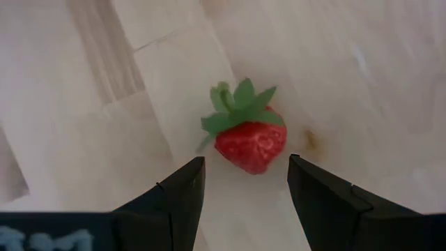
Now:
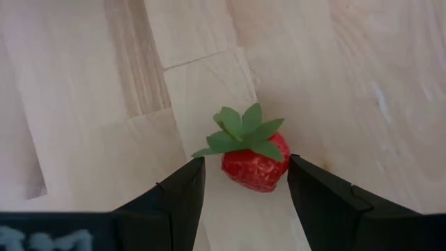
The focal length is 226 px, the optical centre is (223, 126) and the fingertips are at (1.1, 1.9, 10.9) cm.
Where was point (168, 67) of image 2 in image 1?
[138, 47]
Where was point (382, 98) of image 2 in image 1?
[362, 58]
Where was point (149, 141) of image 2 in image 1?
[127, 128]
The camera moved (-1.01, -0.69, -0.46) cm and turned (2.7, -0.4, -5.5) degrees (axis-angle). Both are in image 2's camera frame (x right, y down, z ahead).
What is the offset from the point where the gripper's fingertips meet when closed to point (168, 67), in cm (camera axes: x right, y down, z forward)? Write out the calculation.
Match in image 1: (138, 47)
Lens distortion: small
Without the rotation = (138, 47) rotated by (-2.7, 0.4, 5.5) degrees = (148, 51)
Parallax in x = 148 − 168 = -20 px
Pixels from centre = 148 − 223 = -75 px
Depth = (focal length × move right − pixels from centre × move ahead) / parallax = (226 × (-1.01) − (-75) × (-0.46)) / (-20) = (-228.26 − 34.5) / (-20) = -262.76 / (-20) = 13.1 cm
Right of the camera = (x − centre x) × depth / focal length = (168 − 223) × 13.1 / 226 = -3.2 cm
Down from the camera = (y − centre y) × depth / focal length = (67 − 126) × 13.1 / 226 = -3.4 cm
Offset = (right, down, depth) − fingertips = (-3.2, -3.4, 13.1) − (1.1, 1.9, 10.9) = (-4.3, -5.3, 2.2) cm
Would the fingertips close on that exact spot? no
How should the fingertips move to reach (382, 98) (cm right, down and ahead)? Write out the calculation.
Match in image 1: (362, 58)
Lens distortion: small
Without the rotation = (362, 58) rotated by (-2.7, 0.4, 5.5) degrees = (368, 83)
Parallax in y = 83 − 98 = -15 px
Pixels from centre = 83 − 126 = -43 px
Depth = (focal length × move down − pixels from centre × move ahead) / parallax = (226 × (-0.69) − (-43) × (-0.46)) / (-15) = (-155.94 − 19.78) / (-15) = -175.72 / (-15) = 11.7 cm
Right of the camera = (x − centre x) × depth / focal length = (382 − 223) × 11.7 / 226 = 8.2 cm
Down from the camera = (y − centre y) × depth / focal length = (98 − 126) × 11.7 / 226 = -1.4 cm
Offset = (right, down, depth) − fingertips = (8.2, -1.4, 11.7) − (1.1, 1.9, 10.9) = (7.1, -3.3, 0.8) cm
Would the fingertips close on that exact spot? no
